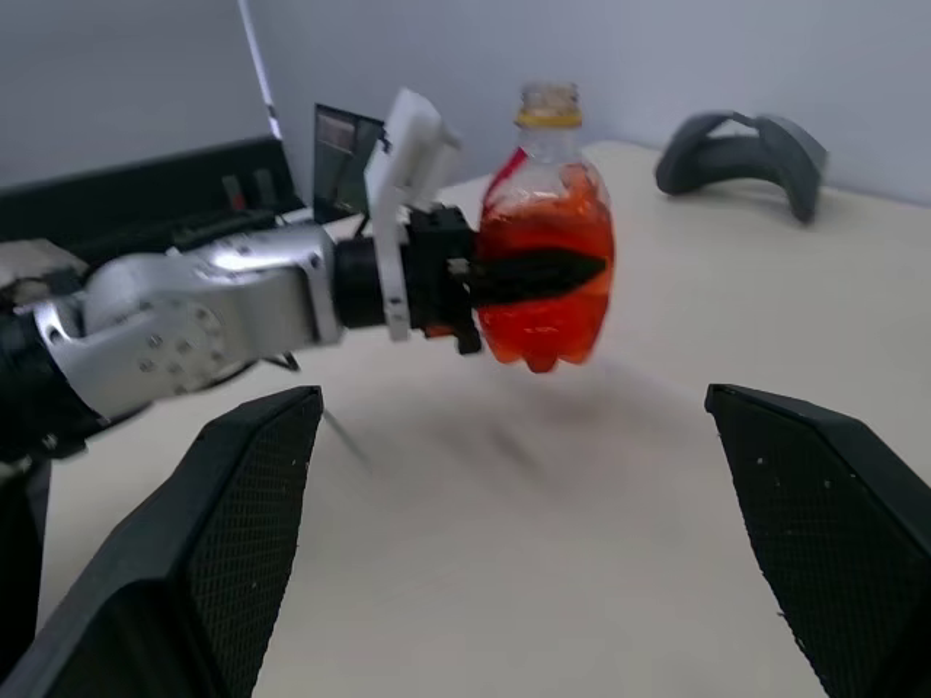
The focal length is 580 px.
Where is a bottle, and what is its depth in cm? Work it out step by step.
Position in the image: (547, 197)
Edges: (480, 227), (611, 227)
Apparent size = 611 − 480 = 131 px
True size ≈ 6.5 cm
Distance = focal length × true size / apparent size = 580 × 6.5 / 131 = 28.8 cm
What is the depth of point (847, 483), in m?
0.07
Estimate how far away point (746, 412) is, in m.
0.09
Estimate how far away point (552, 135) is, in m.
0.28
